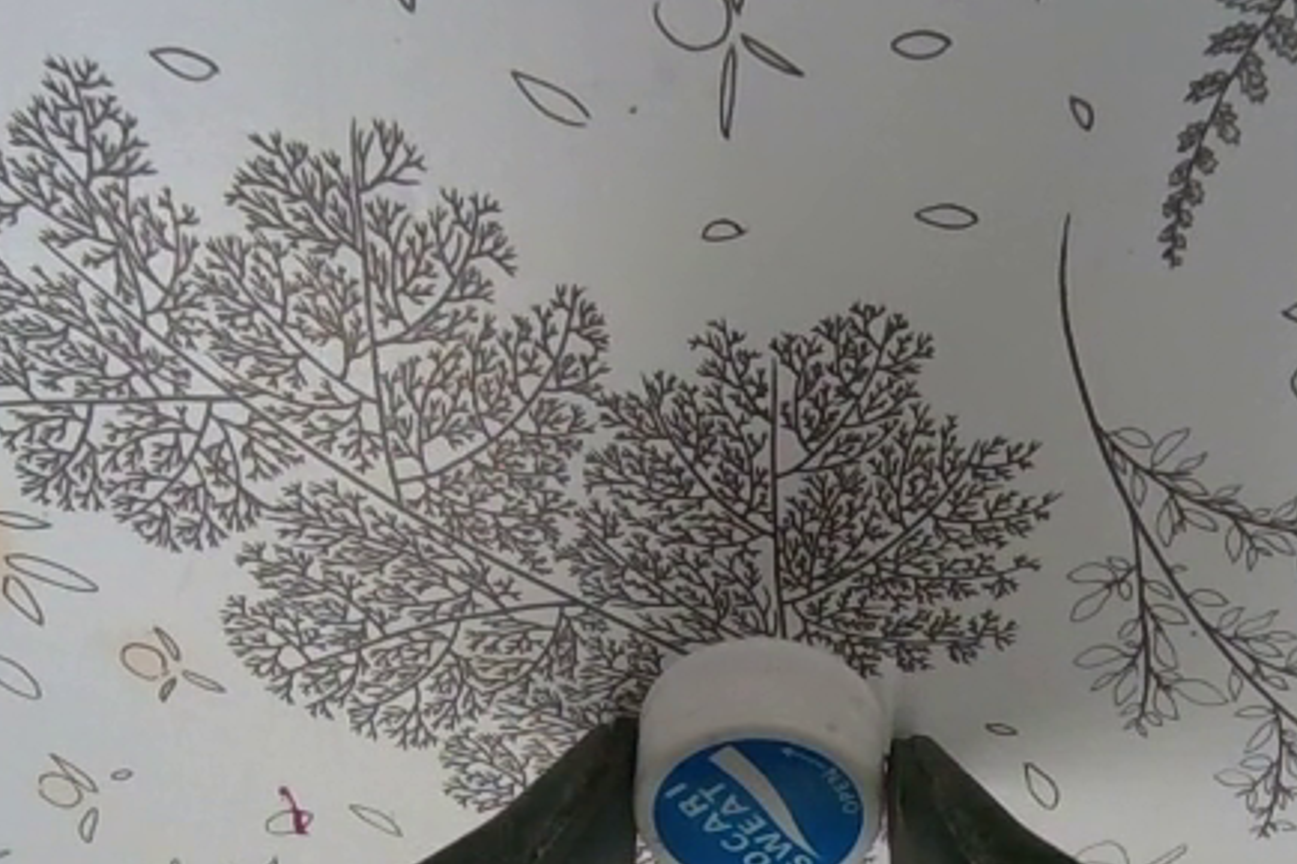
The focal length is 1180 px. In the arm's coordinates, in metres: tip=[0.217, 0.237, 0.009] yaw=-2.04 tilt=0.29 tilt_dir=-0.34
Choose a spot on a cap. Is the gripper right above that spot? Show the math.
Cap: pixel (754, 781)
Going straight down, the gripper lands at: (760, 753)
Offset right in the picture ≈ 0.000 m
Offset up in the picture ≈ 0.007 m (measured in the arm's xy plane; from this camera angle, the point appears below the landing spot)
Picture right, in the arm's axes = (cos(yaw), sin(yaw)) = (cos(-2.04), sin(-2.04)) = (-0.452, -0.892)
Picture up, in the arm's axes = (-sin(yaw), cos(yaw)) = (0.892, -0.452)
Move = offset right * picture right + offset up * picture up = 0.000 * (-0.452, -0.892) + 0.007 * (0.892, -0.452) = (0.006, -0.003) m
Goal = tip + move = (0.217, 0.237) + (0.006, -0.003) = (0.223, 0.234) m
Distance to move = sqrt(0.006^2 + (-0.003)^2) = 0.007 m
Lined up (within 0.02 m)? 0.007 < 0.02, so yes
